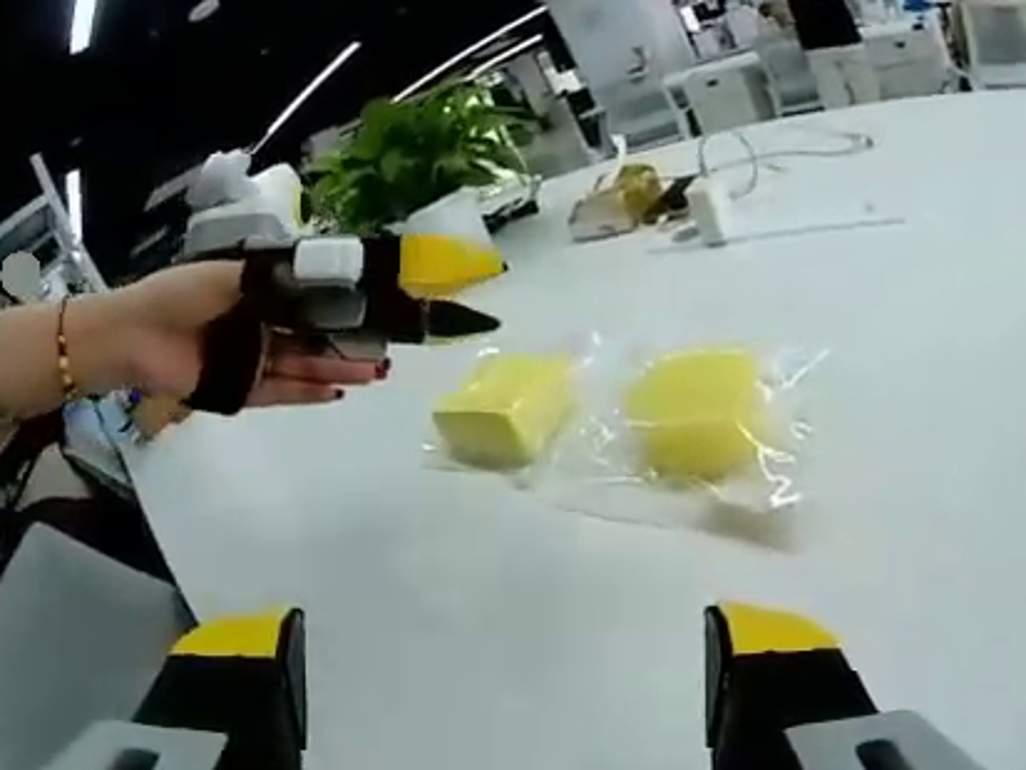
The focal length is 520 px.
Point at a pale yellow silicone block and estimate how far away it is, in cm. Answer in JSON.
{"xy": [513, 403], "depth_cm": 34.5}
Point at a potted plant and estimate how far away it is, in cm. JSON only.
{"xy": [418, 157], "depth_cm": 76.3}
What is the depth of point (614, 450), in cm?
32.1
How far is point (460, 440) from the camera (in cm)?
38.4
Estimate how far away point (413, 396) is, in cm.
54.1
